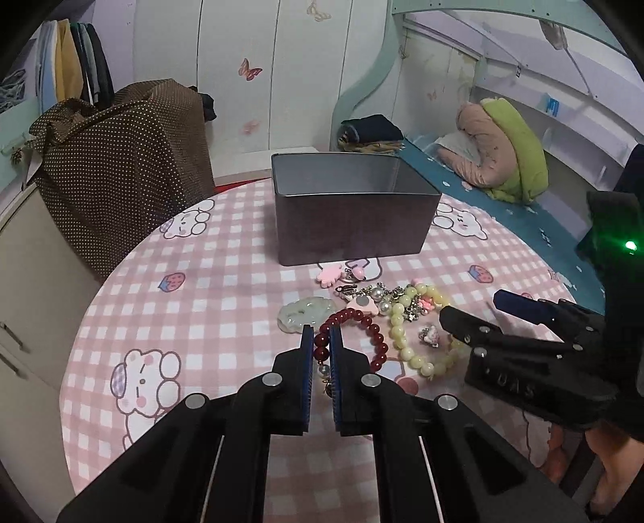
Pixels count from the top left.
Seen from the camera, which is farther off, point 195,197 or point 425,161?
point 425,161
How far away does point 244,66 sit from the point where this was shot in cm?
92.3
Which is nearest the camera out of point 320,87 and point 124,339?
point 124,339
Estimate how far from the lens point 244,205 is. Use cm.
28.1
